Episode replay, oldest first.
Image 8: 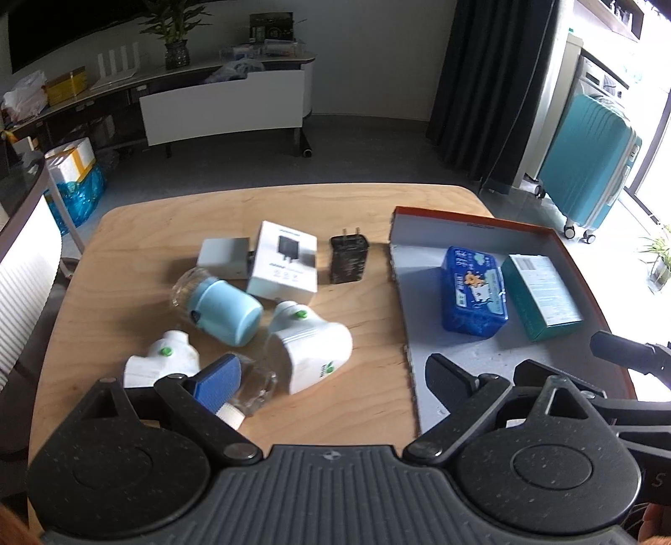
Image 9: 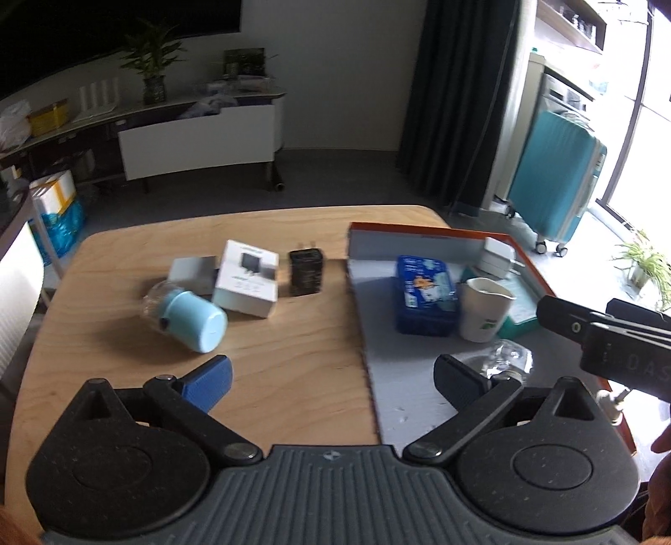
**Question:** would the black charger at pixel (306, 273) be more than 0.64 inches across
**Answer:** Yep.

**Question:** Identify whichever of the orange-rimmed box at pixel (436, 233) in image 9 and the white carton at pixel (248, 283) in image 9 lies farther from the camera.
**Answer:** The orange-rimmed box.

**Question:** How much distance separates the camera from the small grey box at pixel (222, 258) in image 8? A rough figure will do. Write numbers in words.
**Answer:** Eleven inches.

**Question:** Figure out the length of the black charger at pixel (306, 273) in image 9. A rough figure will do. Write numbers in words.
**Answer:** Two inches.

